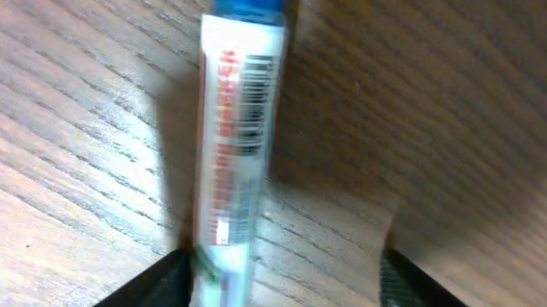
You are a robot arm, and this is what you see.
<question>Report the depth value at the spot at (54, 282). Give it in meters.</question>
<answer>0.100</answer>
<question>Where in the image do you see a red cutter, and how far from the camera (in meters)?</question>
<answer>not in frame</answer>
<question>How far off is the spot at (367, 115) from whoever took this picture in meters?</question>
<answer>0.076</answer>
<question>Do you have the blue-capped pen in sight?</question>
<answer>yes</answer>
